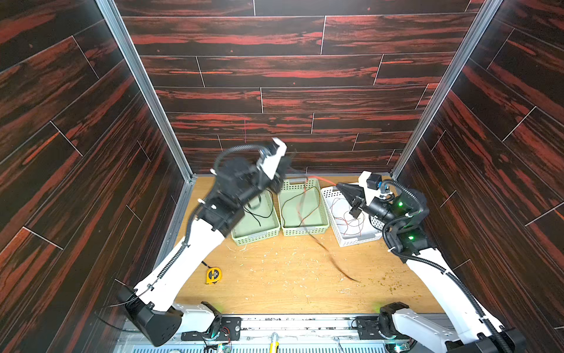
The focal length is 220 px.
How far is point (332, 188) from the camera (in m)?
1.059
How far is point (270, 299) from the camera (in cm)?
82.0
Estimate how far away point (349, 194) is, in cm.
64.2
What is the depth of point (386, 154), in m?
1.160
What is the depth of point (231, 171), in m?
0.450
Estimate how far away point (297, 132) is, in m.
1.016
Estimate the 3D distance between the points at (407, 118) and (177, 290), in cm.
109.0
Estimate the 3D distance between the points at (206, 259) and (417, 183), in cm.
103.7
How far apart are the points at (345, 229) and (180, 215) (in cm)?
81.0
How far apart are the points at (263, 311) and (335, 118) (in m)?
0.850
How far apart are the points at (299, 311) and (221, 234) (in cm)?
50.7
